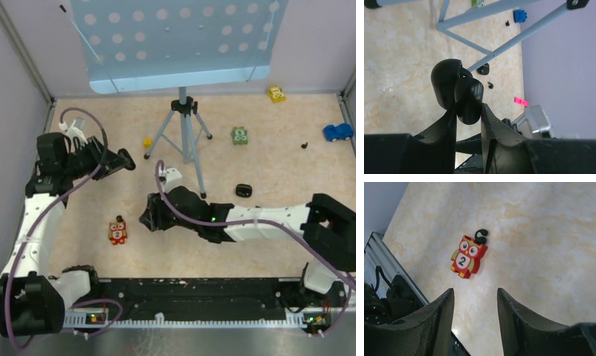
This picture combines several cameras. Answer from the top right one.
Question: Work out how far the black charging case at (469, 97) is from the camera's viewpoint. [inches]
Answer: 4.6 inches

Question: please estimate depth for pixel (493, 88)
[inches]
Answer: 24.1 inches

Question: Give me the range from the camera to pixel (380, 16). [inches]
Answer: 10.8 inches

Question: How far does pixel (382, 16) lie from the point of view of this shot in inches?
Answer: 10.9 inches

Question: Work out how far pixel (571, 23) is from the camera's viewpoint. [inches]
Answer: 29.5 inches

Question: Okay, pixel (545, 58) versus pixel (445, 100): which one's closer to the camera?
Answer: pixel (445, 100)

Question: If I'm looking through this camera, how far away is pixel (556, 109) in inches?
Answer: 33.4 inches

